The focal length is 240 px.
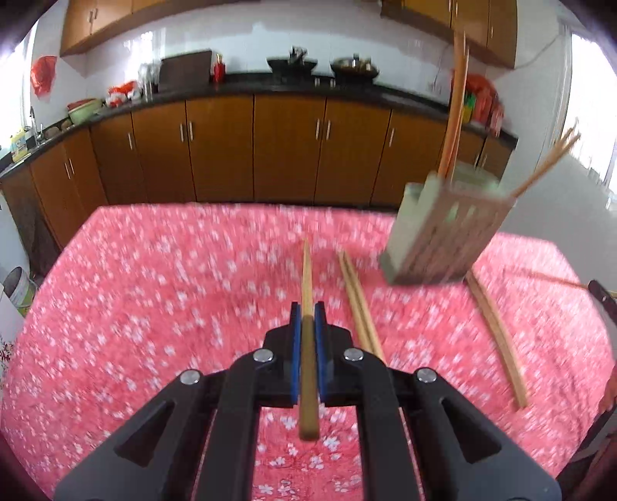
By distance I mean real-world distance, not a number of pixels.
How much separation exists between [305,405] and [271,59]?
1.56 metres

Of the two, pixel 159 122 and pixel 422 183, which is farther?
pixel 422 183

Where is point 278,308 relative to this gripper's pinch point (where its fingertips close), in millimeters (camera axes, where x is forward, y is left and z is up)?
(105, 29, -23)

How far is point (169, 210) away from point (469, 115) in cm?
212.0

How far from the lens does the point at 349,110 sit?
1111mm

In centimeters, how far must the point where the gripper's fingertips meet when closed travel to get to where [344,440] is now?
11.9

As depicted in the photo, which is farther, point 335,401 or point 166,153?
point 166,153

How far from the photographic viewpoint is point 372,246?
1.059 feet

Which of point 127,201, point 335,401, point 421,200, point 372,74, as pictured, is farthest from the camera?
point 127,201

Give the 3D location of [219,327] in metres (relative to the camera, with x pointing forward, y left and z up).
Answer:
(0.210, 0.085, -0.073)

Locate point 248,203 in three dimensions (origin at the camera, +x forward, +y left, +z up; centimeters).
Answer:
(146.6, 37.9, 31.1)

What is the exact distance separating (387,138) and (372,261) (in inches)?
47.83

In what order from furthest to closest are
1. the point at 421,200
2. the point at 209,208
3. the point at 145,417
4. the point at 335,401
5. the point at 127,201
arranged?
1. the point at 127,201
2. the point at 209,208
3. the point at 421,200
4. the point at 335,401
5. the point at 145,417

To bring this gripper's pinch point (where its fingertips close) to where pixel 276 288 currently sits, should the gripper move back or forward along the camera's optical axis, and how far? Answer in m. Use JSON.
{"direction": "forward", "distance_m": 0.124}

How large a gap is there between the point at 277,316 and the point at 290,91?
1192mm

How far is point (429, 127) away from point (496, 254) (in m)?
1.19

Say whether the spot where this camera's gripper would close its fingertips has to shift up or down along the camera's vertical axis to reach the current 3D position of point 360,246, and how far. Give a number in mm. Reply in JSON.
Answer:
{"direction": "up", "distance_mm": 43}

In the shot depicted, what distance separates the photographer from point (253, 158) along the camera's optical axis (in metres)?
1.26

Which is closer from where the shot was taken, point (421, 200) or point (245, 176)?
point (421, 200)

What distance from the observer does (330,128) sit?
117.9 centimetres

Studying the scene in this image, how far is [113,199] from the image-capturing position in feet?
4.16

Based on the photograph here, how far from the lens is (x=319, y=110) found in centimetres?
110.1

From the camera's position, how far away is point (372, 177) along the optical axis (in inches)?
55.49

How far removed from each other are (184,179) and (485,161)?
211.3 centimetres

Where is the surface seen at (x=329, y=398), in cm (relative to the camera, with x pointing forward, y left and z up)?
(6.2, -0.7, -4.4)

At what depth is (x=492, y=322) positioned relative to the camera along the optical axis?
0.766ft

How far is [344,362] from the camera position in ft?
0.23
